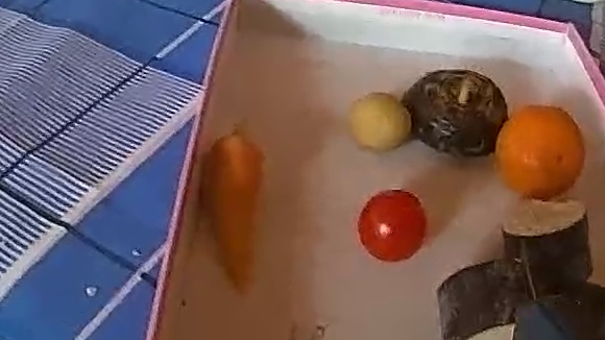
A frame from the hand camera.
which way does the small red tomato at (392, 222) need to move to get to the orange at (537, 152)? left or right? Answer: right
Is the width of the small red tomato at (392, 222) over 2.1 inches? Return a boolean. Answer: false
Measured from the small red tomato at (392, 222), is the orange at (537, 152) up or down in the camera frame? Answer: up
